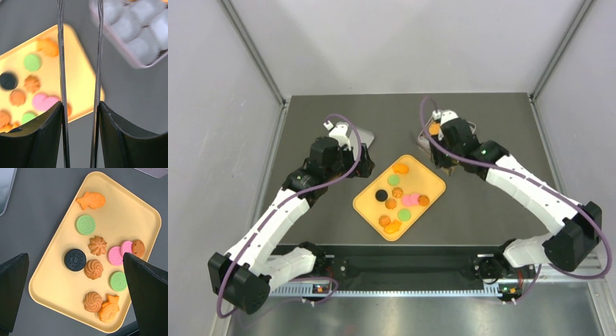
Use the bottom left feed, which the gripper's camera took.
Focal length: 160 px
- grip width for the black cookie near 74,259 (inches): 1.8
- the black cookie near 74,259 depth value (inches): 13.0
